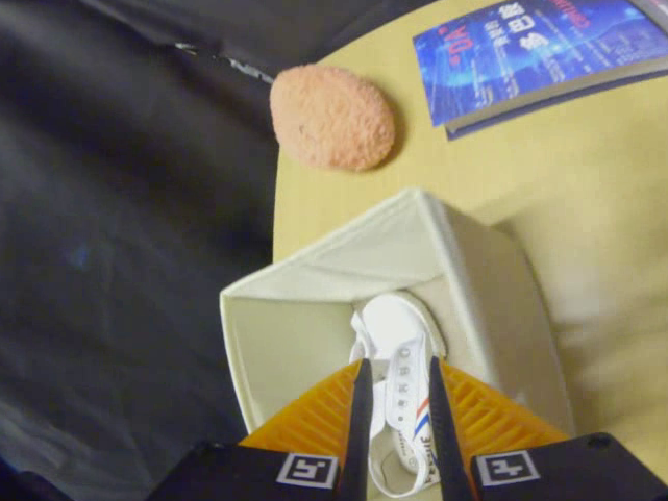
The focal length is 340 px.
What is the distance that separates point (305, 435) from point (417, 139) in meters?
0.353

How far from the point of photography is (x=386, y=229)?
17.8 centimetres

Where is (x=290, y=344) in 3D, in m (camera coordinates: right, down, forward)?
(-0.041, 0.094, 0.293)

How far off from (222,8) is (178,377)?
29.87 inches

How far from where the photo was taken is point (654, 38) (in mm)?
137

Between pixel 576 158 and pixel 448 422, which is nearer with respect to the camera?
pixel 448 422

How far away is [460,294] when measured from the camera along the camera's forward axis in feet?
0.423

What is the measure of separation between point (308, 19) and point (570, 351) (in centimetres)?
72.1

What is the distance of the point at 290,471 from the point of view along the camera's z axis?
0.069 metres

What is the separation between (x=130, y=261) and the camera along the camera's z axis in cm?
48.4

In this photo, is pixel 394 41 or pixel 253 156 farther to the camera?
pixel 253 156

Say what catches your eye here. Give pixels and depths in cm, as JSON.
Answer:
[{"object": "yellow table", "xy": [649, 266], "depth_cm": 18.0}]

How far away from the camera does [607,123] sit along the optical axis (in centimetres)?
20.8

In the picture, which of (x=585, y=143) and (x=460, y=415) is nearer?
(x=460, y=415)

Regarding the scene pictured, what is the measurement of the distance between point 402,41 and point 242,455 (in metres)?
0.537

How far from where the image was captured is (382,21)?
50.9cm

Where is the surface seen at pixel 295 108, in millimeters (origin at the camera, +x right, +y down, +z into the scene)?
(-51, -183, 359)

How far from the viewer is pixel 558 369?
21.4cm
